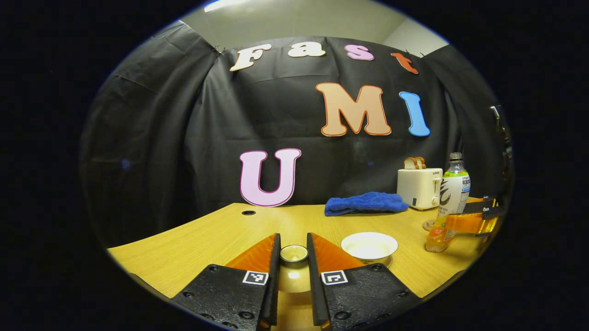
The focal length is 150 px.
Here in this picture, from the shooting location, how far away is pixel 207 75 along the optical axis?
596 mm

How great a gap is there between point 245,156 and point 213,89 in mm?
487

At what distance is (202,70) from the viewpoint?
55.1 centimetres

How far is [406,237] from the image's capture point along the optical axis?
0.713 ft

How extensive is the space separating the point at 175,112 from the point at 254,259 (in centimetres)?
71.1

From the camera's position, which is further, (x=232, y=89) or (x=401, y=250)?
(x=232, y=89)

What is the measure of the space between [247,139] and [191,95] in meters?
0.41

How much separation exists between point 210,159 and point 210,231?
42.2cm

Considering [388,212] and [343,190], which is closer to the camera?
[388,212]

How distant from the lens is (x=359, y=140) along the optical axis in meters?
0.63

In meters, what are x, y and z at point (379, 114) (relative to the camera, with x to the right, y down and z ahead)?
(0.431, -0.306, 0.600)

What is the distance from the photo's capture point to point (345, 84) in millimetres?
632

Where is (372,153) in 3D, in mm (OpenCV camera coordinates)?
(375, -77, 621)

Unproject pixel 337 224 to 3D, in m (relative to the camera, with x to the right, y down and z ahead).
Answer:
(0.127, 0.183, 0.383)

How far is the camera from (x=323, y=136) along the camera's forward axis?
648 mm

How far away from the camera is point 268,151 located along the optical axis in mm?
674

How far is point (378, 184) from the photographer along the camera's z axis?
62.0cm

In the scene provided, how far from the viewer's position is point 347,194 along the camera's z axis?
0.64 meters

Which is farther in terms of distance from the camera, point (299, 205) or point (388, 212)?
point (299, 205)

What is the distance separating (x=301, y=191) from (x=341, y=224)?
301mm

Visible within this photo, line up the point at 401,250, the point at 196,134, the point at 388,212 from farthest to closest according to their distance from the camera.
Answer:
the point at 196,134, the point at 388,212, the point at 401,250

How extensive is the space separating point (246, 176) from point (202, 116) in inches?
15.95

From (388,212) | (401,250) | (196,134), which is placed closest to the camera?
(401,250)
